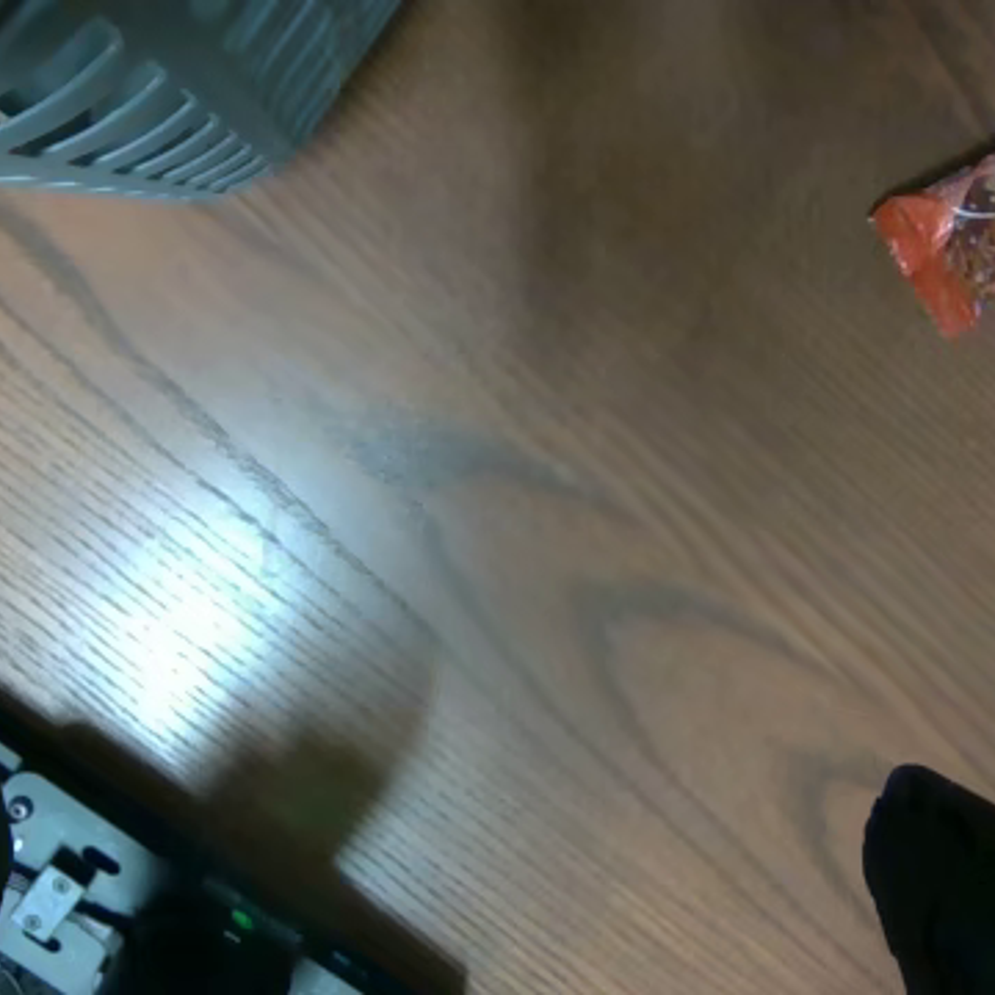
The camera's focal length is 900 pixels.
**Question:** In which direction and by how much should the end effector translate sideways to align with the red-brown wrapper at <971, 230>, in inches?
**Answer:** Right: 7.2 in

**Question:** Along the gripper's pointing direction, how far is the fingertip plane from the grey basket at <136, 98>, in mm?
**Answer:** 86 mm

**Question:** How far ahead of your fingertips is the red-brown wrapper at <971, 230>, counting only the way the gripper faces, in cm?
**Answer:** 24.4 cm

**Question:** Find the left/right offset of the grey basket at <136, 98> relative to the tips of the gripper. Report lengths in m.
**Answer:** Left: 0.047 m

